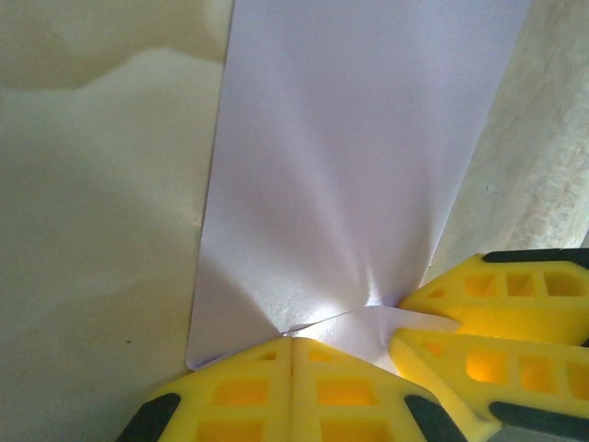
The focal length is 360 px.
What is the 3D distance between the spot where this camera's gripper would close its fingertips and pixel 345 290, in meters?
0.02

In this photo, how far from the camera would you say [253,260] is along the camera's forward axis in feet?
0.24

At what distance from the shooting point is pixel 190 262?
0.06m

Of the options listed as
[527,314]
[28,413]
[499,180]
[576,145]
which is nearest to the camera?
[28,413]

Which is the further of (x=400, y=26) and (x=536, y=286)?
(x=536, y=286)

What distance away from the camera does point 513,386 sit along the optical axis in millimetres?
95

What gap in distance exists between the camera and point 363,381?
71 millimetres

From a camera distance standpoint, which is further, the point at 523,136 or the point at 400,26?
the point at 523,136

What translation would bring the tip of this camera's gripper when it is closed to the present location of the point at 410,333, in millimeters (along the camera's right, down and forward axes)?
(39, 1, 23)

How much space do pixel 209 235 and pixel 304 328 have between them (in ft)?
0.15

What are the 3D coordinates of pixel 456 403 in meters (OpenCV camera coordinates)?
(0.046, 0.049, 0.097)

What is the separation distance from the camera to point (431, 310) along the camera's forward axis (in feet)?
0.41

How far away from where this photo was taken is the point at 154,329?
0.06 metres

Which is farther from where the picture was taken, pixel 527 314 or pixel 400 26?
pixel 527 314

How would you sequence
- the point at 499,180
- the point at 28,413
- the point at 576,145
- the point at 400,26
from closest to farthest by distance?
the point at 28,413, the point at 400,26, the point at 499,180, the point at 576,145

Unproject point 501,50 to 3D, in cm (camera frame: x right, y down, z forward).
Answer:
(6.8, -5.5, 11.4)

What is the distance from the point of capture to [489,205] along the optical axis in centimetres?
16.3

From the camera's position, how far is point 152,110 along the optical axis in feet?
0.16

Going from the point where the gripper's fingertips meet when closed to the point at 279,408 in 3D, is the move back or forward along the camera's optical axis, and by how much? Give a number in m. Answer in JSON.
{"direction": "back", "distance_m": 0.033}

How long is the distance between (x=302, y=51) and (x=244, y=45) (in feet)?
0.04

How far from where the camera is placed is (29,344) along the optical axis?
0.166 ft

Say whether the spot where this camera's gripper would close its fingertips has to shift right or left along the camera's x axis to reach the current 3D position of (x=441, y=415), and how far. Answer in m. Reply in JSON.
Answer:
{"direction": "right", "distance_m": 0.024}

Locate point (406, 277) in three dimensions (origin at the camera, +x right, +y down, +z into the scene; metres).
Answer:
(0.042, 0.019, 0.130)

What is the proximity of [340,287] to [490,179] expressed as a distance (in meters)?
0.09

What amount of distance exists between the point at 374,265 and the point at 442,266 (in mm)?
57

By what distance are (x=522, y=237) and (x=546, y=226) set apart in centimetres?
6.2

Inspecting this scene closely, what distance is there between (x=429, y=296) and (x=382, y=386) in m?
0.07
